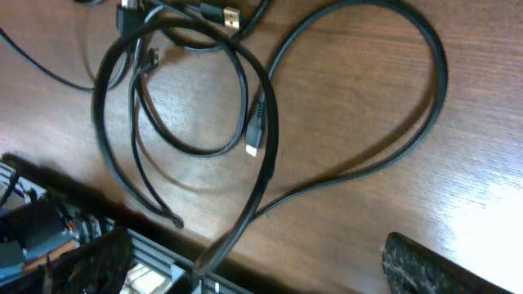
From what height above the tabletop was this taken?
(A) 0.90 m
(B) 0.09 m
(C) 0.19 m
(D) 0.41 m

(C)

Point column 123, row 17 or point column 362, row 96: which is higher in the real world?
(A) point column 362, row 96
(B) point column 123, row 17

(B)

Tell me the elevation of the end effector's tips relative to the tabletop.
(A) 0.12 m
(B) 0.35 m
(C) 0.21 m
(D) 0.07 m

(A)

